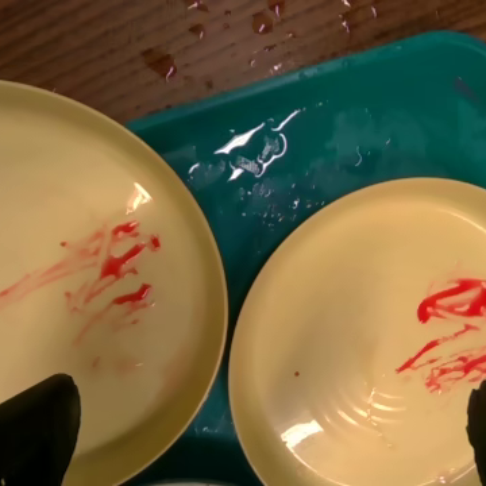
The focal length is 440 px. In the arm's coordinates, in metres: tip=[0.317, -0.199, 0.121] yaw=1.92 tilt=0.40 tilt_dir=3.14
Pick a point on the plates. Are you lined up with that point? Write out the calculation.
Plates: at (409, 338)
Spot straight below the gripper: (238, 289)
Offset right in the image ~ 0.090 m
Offset up in the image ~ -0.027 m
Image right, in the arm's axes = (cos(yaw), sin(yaw)) = (cos(1.92), sin(1.92)) = (-0.342, 0.940)
Image up, in the arm's axes = (-sin(yaw), cos(yaw)) = (-0.940, -0.342)
Move = offset right * image right + offset up * image up = 0.090 * (-0.342, 0.940) + (-0.027) * (-0.940, -0.342) = (-0.005, 0.094) m
New position = tip + move = (0.317, -0.199) + (-0.005, 0.094) = (0.312, -0.105) m
Distance to move = sqrt((-0.005)**2 + 0.094**2) = 0.094 m
Lined up (within 0.02 m)? 0.094 >= 0.02, so no
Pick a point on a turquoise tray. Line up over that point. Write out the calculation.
Turquoise tray: at (409, 122)
Spot straight below the gripper: (238, 289)
Offset right in the image ~ 0.087 m
Offset up in the image ~ 0.085 m
Image right, in the arm's axes = (cos(yaw), sin(yaw)) = (cos(1.92), sin(1.92)) = (-0.342, 0.940)
Image up, in the arm's axes = (-sin(yaw), cos(yaw)) = (-0.940, -0.342)
Move = offset right * image right + offset up * image up = 0.087 * (-0.342, 0.940) + 0.085 * (-0.940, -0.342) = (-0.110, 0.053) m
New position = tip + move = (0.317, -0.199) + (-0.110, 0.053) = (0.207, -0.146) m
Distance to move = sqrt((-0.110)**2 + 0.053**2) = 0.122 m
Lined up to begin with (within 0.02 m)? 0.122 >= 0.02, so no
